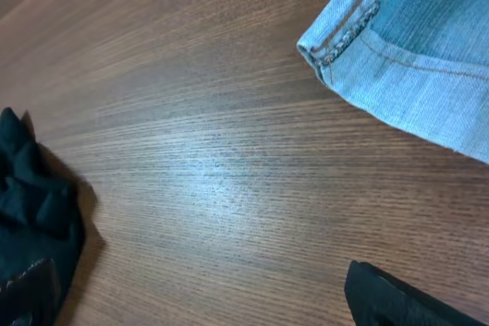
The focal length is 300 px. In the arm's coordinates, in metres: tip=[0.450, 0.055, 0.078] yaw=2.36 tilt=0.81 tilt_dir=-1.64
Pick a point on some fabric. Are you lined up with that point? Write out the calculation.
Fabric: at (408, 55)
Where the gripper would land if lowered straight down: (298, 248)
Gap right in the image ≈ 0.059 m
Gap up in the image ≈ 0.092 m
Image right, in the arm's axes = (cos(yaw), sin(yaw)) = (cos(2.36), sin(2.36)) = (-0.710, 0.704)
Image up, in the arm's axes = (-sin(yaw), cos(yaw)) = (-0.704, -0.710)
Move = gap right × image right + gap up × image up = 0.059 × (-0.710, 0.704) + 0.092 × (-0.704, -0.710) = (-0.107, -0.024) m
New position = tip + move = (0.450, 0.055) + (-0.107, -0.024) = (0.343, 0.031) m
Length of the move = √((-0.107)² + (-0.024)²) = 0.110 m
Lined up (within 0.02 m)? 0.110 ≥ 0.02, so no
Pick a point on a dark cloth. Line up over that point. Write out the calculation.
Dark cloth: at (9, 202)
Where the gripper would land if lowered straight down: (298, 248)
Gap right in the image ≈ -0.303 m
Gap up in the image ≈ 0.026 m
Image right, in the arm's axes = (cos(yaw), sin(yaw)) = (cos(2.36), sin(2.36)) = (-0.710, 0.704)
Image up, in the arm's axes = (-sin(yaw), cos(yaw)) = (-0.704, -0.710)
Move = gap right × image right + gap up × image up = -0.303 × (-0.710, 0.704) + 0.026 × (-0.704, -0.710) = (0.197, -0.232) m
New position = tip + move = (0.450, 0.055) + (0.197, -0.232) = (0.647, -0.177) m
Length of the move = √(0.197² + (-0.232)²) = 0.304 m
Lined up before moving (within 0.02 m)? 0.304 ≥ 0.02, so no
